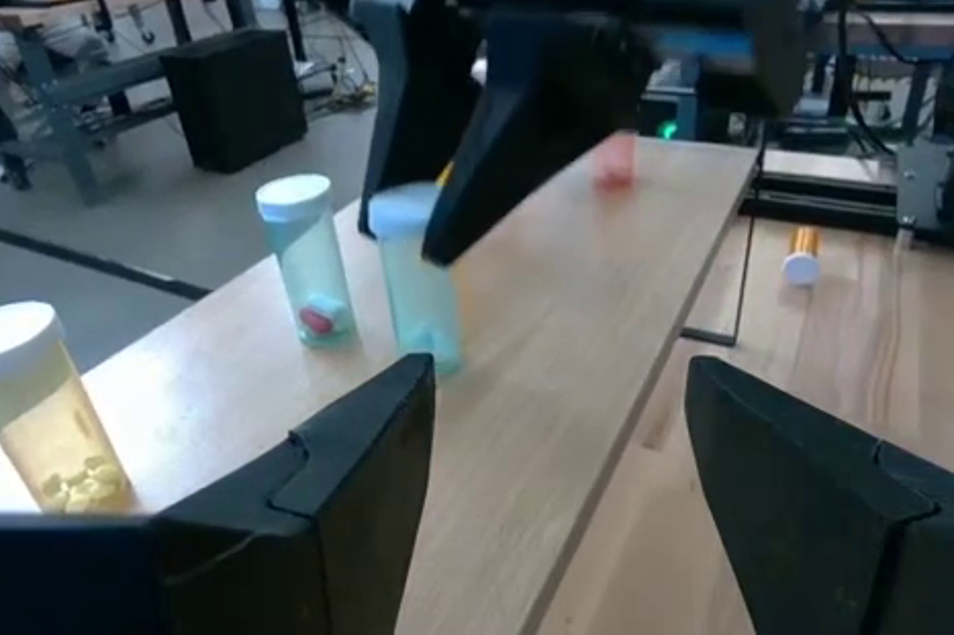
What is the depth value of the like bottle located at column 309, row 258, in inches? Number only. 10
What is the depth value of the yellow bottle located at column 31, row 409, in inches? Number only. 7
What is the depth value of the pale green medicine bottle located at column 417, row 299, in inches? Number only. 9
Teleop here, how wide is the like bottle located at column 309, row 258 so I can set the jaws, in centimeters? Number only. 2
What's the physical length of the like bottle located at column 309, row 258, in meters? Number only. 0.06
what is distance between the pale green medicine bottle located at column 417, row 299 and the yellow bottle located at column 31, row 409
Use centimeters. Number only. 11
